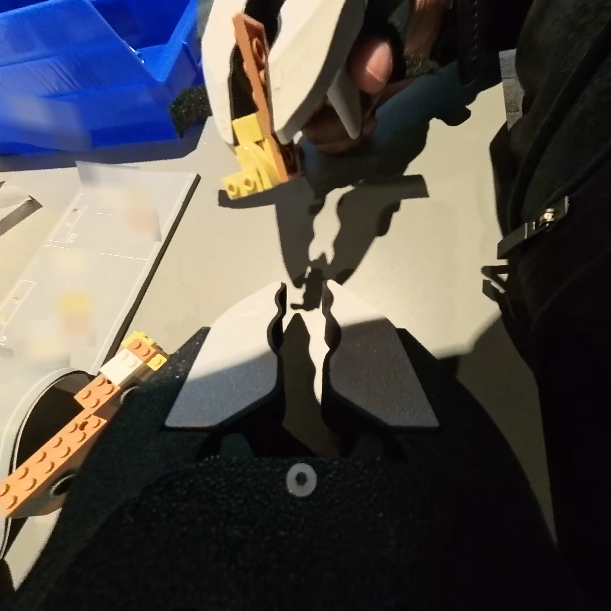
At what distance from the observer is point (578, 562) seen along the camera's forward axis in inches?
4.12

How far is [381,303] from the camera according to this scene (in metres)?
0.161

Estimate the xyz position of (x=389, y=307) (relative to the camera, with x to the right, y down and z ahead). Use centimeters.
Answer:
(5.2, 0.1, 15.9)

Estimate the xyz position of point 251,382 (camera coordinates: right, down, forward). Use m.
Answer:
(-0.015, 0.022, 0.073)

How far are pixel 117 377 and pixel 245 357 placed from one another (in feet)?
0.328

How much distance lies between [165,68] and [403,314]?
27.6 centimetres

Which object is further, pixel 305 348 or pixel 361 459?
pixel 305 348

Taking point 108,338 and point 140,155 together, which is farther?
point 140,155

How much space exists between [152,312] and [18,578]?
0.516 ft

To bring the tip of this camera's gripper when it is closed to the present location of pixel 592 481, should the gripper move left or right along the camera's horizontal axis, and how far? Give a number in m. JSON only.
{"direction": "right", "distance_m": 0.117}

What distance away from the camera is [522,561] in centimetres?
4.0

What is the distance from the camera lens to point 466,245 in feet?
0.542

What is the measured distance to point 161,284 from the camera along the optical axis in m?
0.197

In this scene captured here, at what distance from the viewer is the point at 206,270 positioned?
19.5 centimetres

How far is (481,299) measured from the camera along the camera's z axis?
0.496 ft

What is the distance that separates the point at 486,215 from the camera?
170 millimetres

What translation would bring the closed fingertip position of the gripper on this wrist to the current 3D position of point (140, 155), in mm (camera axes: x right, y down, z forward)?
(-169, -144, 120)

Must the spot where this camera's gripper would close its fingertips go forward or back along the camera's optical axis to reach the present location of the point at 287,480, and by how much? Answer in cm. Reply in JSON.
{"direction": "back", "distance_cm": 9.3}

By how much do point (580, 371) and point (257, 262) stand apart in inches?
7.20

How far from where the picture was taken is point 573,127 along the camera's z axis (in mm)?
97

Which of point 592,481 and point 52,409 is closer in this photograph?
point 592,481

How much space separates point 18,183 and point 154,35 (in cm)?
25.3

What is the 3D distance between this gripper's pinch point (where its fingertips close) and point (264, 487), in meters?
0.105

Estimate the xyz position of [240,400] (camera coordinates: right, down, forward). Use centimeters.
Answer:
(-1.7, 2.5, 6.8)

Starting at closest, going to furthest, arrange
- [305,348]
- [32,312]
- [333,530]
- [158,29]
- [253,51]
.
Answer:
[333,530], [253,51], [305,348], [32,312], [158,29]

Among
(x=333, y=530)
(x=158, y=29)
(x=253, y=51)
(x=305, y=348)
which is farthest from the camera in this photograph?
(x=158, y=29)

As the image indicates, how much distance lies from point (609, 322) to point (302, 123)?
13.5cm
